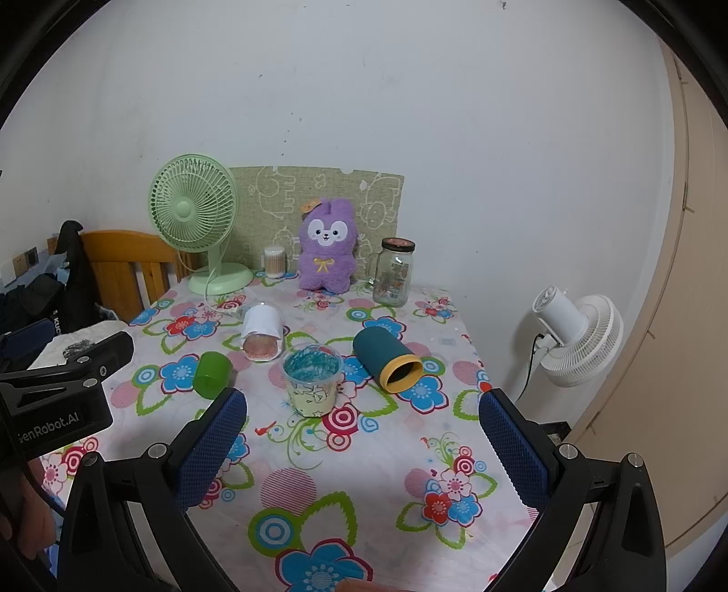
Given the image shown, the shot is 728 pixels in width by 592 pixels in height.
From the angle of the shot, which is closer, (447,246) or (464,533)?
(464,533)

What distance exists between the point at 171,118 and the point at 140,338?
2.059 ft

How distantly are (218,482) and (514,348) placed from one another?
3.031 ft

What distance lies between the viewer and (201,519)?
0.612ft

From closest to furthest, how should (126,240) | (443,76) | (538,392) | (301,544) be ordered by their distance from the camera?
(301,544)
(443,76)
(126,240)
(538,392)

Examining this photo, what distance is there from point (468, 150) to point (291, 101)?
0.456 meters

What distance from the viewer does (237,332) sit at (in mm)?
478

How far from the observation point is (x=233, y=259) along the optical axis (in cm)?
73.7

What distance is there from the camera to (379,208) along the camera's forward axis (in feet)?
2.191

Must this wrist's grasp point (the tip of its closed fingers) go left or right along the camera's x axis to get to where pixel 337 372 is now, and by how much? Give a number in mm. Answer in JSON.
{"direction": "left", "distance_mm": 29}

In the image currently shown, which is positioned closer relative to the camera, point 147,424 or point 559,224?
point 147,424

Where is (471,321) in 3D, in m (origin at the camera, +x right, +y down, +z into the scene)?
(0.334, 0.032, 0.811)

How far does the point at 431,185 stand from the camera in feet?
2.079

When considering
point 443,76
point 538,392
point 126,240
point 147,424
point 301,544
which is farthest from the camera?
point 538,392

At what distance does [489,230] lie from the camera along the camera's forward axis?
2.227ft

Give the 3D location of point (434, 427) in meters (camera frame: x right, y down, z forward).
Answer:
(0.094, 0.152, 0.337)

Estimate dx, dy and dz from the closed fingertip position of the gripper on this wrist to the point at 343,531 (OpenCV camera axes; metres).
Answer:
(-0.019, 0.176, 0.080)

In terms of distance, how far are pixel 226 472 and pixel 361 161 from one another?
66.8 cm

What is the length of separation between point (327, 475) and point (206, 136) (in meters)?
0.810

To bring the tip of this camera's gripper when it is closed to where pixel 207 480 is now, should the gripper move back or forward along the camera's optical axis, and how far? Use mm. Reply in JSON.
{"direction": "back", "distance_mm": 60}

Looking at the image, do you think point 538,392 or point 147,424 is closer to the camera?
point 147,424

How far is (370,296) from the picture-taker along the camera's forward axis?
26.22 inches

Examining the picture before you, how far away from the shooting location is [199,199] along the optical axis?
0.456 metres

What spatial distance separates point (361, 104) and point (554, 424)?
5.074 ft

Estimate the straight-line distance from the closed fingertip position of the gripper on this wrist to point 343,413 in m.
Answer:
0.241

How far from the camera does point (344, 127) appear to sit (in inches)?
22.45

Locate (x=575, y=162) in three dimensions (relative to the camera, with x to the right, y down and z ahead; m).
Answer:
(0.627, -0.438, 0.556)
